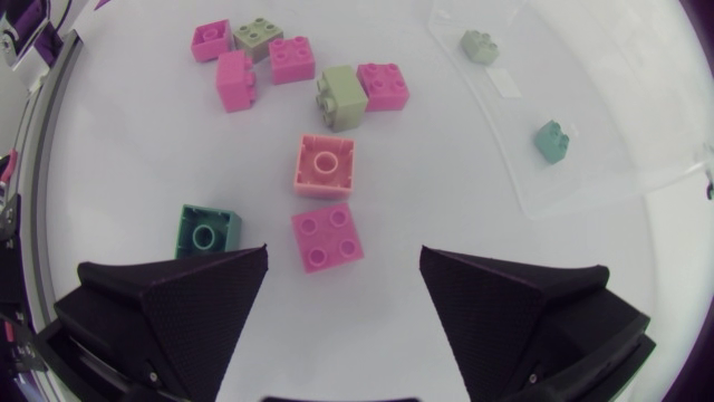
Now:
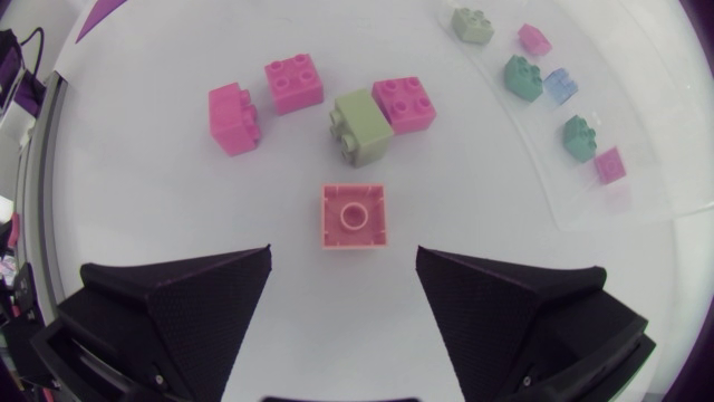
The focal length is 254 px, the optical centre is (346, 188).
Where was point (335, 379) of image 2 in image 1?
[291, 327]
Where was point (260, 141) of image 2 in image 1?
[255, 102]
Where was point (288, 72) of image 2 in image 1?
[288, 48]
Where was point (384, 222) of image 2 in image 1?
[351, 170]
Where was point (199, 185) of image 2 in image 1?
[195, 133]
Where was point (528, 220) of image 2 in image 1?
[493, 202]
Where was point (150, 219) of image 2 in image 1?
[145, 159]
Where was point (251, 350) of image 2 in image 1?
hidden
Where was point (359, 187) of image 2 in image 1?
[333, 139]
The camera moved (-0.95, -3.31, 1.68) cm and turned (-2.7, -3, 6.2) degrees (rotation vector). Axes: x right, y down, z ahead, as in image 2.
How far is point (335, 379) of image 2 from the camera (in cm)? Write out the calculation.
Same point in image 1: (291, 327)
Lens distortion: too large to triangulate
Depth ≈ 11.5 cm
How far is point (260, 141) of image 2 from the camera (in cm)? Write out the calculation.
Same point in image 1: (255, 102)
Lens distortion: too large to triangulate
Depth ≈ 15.2 cm
